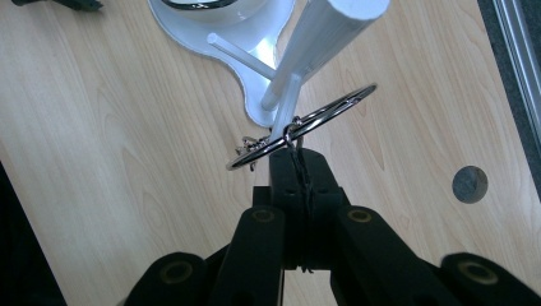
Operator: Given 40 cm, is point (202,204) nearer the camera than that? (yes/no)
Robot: Yes
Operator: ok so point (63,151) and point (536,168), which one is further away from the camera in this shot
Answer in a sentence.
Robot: Point (536,168) lies farther out.
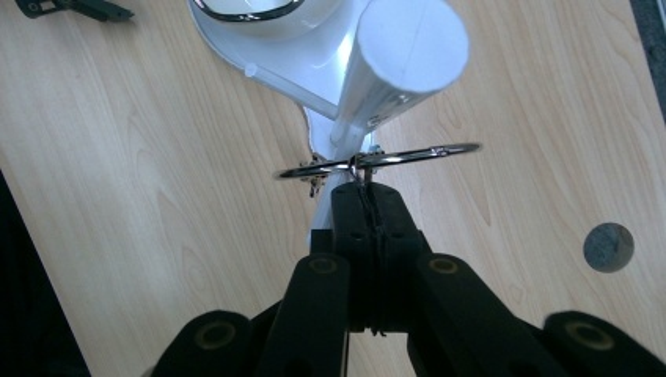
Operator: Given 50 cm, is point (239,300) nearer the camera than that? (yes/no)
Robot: Yes
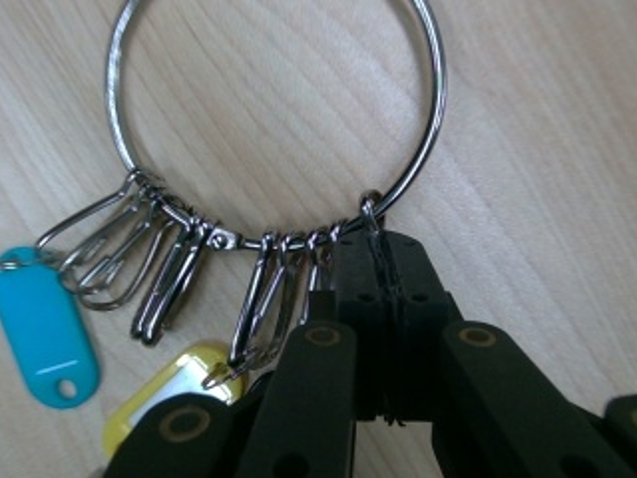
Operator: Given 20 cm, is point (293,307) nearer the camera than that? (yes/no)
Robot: Yes
